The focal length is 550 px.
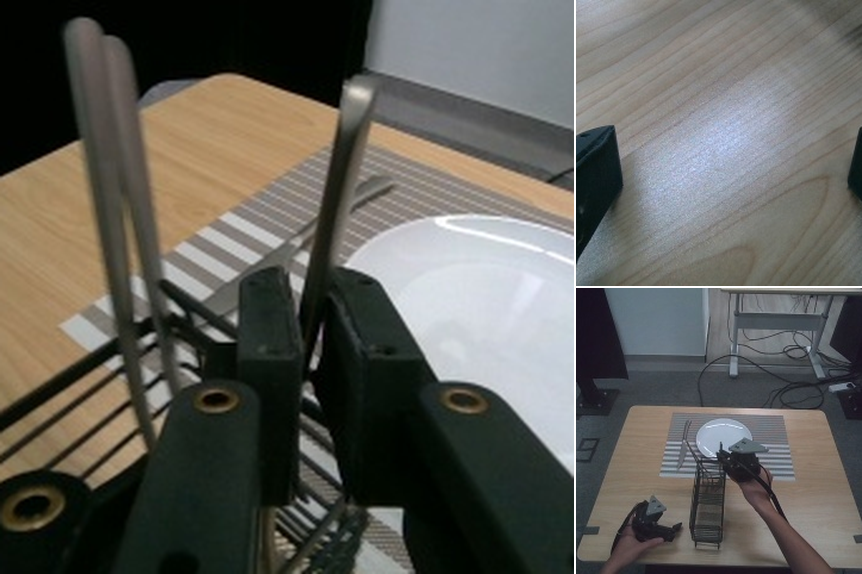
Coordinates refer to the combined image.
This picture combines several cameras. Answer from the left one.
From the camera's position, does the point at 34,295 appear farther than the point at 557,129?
No

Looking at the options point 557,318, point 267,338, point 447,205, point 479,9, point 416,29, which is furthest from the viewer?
point 416,29

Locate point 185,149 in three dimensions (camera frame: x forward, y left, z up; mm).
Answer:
(475, 90, 121)

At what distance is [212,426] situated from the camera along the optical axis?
6.5 cm

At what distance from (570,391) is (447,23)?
169.3cm

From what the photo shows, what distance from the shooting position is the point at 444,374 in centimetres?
29.9

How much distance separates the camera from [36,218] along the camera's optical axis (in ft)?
1.318

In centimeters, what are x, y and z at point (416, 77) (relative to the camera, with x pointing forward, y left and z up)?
(186.4, -43.5, 71.1)

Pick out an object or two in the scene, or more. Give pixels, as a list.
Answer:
- upright utensil handle (338,207)

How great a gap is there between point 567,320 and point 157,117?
0.391 metres

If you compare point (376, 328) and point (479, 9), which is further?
point (479, 9)

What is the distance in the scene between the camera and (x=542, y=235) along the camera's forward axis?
0.365m

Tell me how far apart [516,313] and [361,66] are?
1.809 metres

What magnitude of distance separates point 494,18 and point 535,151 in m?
0.411

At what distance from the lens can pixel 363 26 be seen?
180.7 cm

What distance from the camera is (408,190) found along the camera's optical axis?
0.432 meters

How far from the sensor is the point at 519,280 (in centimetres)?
35.1

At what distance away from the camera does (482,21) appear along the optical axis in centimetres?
164.0
